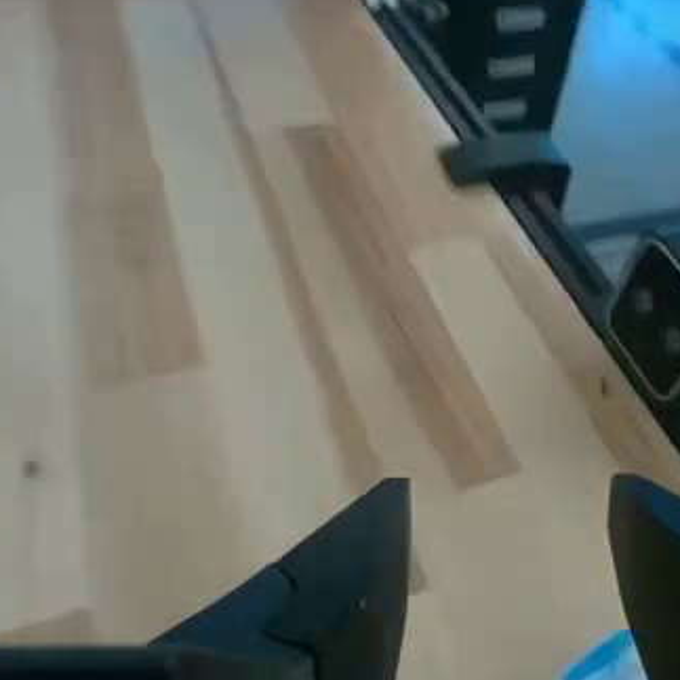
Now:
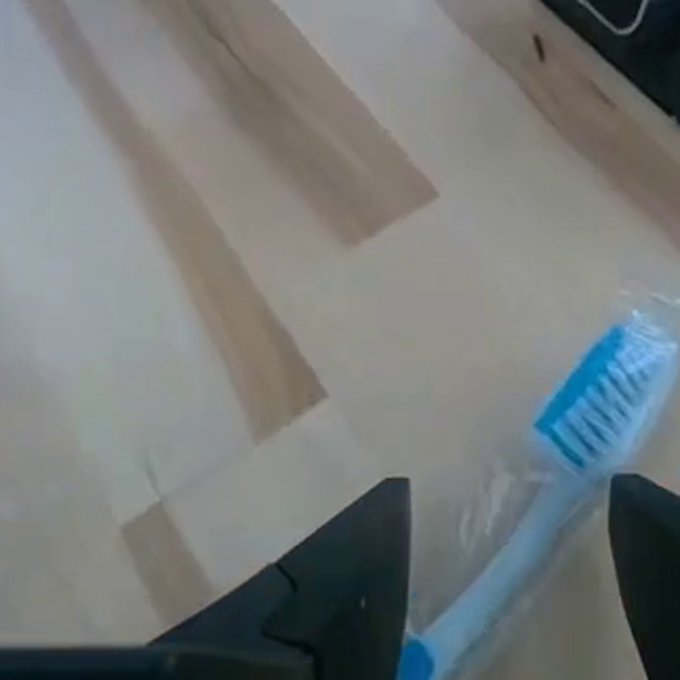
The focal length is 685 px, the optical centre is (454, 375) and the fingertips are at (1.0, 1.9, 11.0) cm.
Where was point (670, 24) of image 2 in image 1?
out of view
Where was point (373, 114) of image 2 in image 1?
[489, 404]
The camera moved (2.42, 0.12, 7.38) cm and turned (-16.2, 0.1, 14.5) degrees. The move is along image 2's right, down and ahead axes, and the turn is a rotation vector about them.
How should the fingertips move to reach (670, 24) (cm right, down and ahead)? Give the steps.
Same point in image 1: out of view, so can't triangulate
Depth by eye ~ 14.4 cm
Right of the camera = (x - centre x) * depth / focal length = (670 - 454) * 14.4 / 685 = 4.5 cm
Down from the camera = (y - centre y) * depth / focal length = (24 - 375) * 14.4 / 685 = -7.4 cm
From the fingertips = (right, down, depth) - fingertips = (4.5, -7.4, 14.4) - (1.0, 1.9, 11.0) = (3.5, -9.3, 3.4) cm
Would closing now pinch that exact spot? no
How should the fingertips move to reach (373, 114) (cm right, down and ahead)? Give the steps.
Same point in image 1: (489, 404)
Lens distortion: small
With the camera's turn undone = (489, 404) rotated by (16.2, -0.1, -14.5) degrees = (470, 199)
Shift in x = 470 - 373 = 97 px
Pixels from centre = 470 - 454 = 16 px
Depth = (focal length * move right - pixels from centre * move ahead) / shift = (685 * 2.42 - 16 * 7.38) / 97 = (1657.7 - 118.08) / 97 = 1539.62 / 97 = 15.9 cm
Right of the camera = (x - centre x) * depth / focal length = (373 - 454) * 15.9 / 685 = -1.9 cm
Down from the camera = (y - centre y) * depth / focal length = (114 - 375) * 15.9 / 685 = -6.1 cm
From the fingertips = (right, down, depth) - fingertips = (-1.9, -6.1, 15.9) - (1.0, 1.9, 11.0) = (-2.9, -8.0, 4.9) cm
Would closing now pinch that exact spot? no
